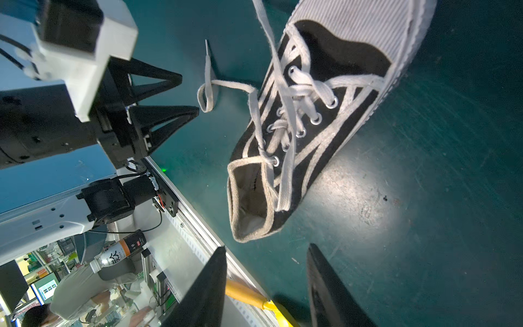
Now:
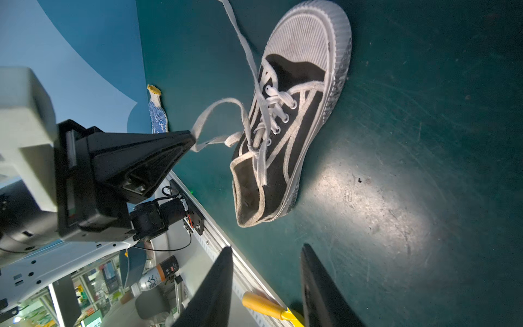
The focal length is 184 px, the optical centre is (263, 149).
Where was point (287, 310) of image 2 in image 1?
[269, 301]
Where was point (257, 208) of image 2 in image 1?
[261, 222]
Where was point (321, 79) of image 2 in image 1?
[382, 74]
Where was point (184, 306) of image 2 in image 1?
[152, 278]
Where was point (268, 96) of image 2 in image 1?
[294, 84]
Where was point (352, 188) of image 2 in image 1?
[373, 205]
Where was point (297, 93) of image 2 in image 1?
[343, 88]
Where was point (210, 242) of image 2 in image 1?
[185, 225]
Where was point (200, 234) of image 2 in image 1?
[173, 215]
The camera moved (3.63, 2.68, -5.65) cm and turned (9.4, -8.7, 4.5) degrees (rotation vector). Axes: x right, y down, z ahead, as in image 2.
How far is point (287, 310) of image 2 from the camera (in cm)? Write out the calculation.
In image 1: (269, 301)
Lens distortion: small, but non-square pixels can throw off triangulation
Estimated depth ≈ 33.3 cm
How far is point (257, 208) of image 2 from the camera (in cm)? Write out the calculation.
In image 1: (261, 222)
Lens distortion: small
Without the rotation = (261, 222) rotated by (-9.4, 8.7, -4.5) degrees = (298, 260)
Disparity in y = 260 − 208 = 52 px
Pixels from centre = 260 − 149 = 111 px
Depth = (focal length × move down − pixels from centre × move ahead) / disparity = (184 × 2.68 − 111 × (-5.65)) / 52 = (493.12 − (-627.15)) / 52 = 1120.27 / 52 = 21.5 cm
